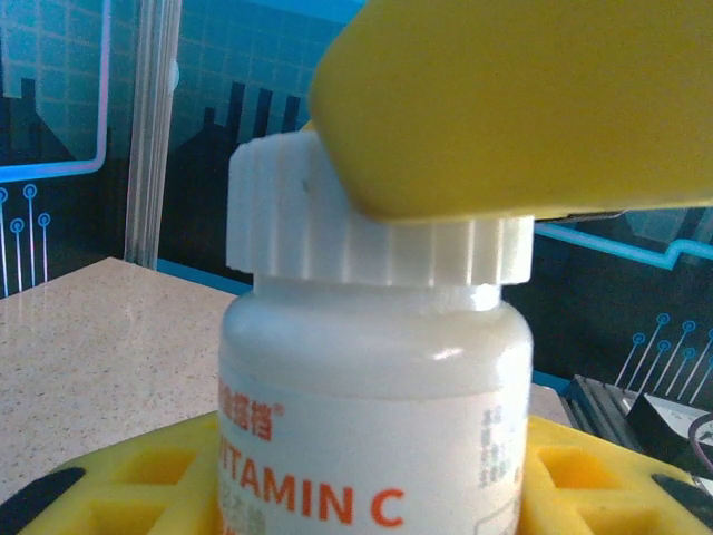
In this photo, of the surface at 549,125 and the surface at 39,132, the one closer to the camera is the surface at 549,125.
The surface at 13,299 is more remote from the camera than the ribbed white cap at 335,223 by 18.4 in.
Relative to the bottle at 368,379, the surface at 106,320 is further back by 18.7 in.
